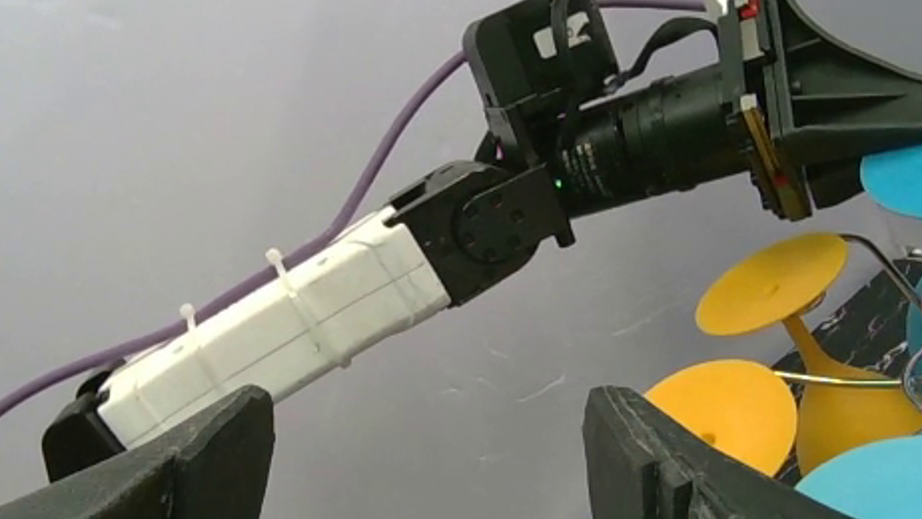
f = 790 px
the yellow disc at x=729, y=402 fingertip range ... 19.0 centimeters
